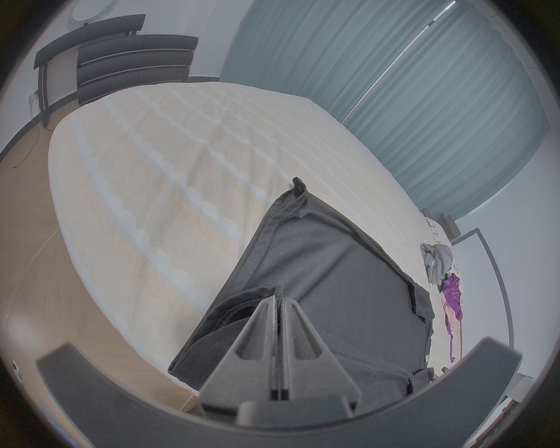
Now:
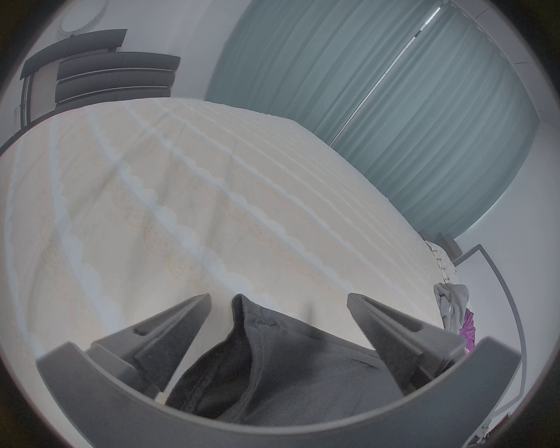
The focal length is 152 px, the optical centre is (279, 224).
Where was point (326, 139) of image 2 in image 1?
[339, 117]
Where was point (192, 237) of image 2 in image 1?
[270, 161]
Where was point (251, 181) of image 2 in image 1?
[289, 143]
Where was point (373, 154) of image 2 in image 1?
[381, 133]
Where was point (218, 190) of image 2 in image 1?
[275, 145]
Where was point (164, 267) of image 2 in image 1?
[263, 168]
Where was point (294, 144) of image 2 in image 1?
[311, 121]
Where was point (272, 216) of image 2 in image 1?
[302, 161]
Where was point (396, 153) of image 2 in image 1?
[403, 134]
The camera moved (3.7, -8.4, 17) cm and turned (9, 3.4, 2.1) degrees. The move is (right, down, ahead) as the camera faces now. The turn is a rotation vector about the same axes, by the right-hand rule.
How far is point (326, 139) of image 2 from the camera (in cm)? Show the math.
Match in image 1: (339, 117)
Lens distortion: too large to triangulate
Estimated depth ~ 123.0 cm
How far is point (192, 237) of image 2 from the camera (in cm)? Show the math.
Match in image 1: (270, 161)
Lens distortion: too large to triangulate
Estimated depth ~ 11.5 cm
